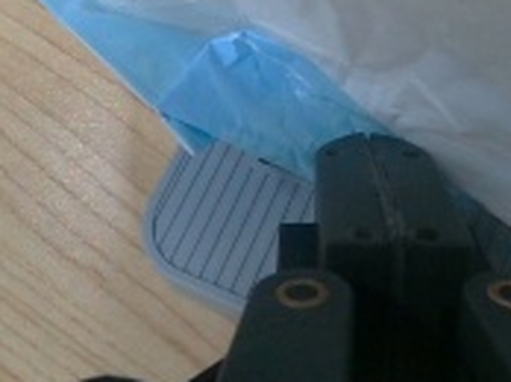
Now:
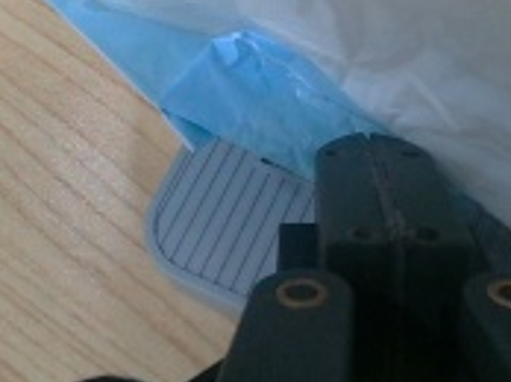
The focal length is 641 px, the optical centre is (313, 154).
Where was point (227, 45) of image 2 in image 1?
[226, 46]
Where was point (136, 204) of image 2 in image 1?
[133, 204]
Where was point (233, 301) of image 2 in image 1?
[232, 302]
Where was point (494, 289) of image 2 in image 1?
on the gripper
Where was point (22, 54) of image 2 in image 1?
[12, 51]
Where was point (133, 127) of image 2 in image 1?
[128, 126]
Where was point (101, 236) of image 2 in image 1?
[97, 237]
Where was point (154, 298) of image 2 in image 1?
[152, 299]
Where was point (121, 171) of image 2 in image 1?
[117, 171]
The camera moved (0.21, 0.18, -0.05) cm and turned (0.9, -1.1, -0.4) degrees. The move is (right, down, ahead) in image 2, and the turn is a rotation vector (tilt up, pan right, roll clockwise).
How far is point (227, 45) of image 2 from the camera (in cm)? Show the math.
In image 1: (226, 46)
Lens distortion: small
With the camera's turn undone = (226, 46) rotated by (-0.9, 1.1, 0.4) degrees = (239, 56)
Parallax in x = 239 − 227 = 12 px
Pixels from centre = 239 − 313 = -74 px
Depth = (focal length × move right − pixels from centre × move ahead) / parallax = (641 × 0.21 − (-74) × (-0.05)) / 12 = (134.61 − 3.7) / 12 = 130.91 / 12 = 10.9 cm
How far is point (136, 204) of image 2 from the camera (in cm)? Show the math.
In image 1: (133, 204)
Lens distortion: small
With the camera's turn undone = (133, 204) rotated by (-0.9, 1.1, 0.4) degrees = (146, 213)
Parallax in x = 146 − 136 = 10 px
Pixels from centre = 146 − 313 = -167 px
Depth = (focal length × move right − pixels from centre × move ahead) / parallax = (641 × 0.21 − (-167) × (-0.05)) / 10 = (134.61 − 8.35) / 10 = 126.26 / 10 = 12.6 cm
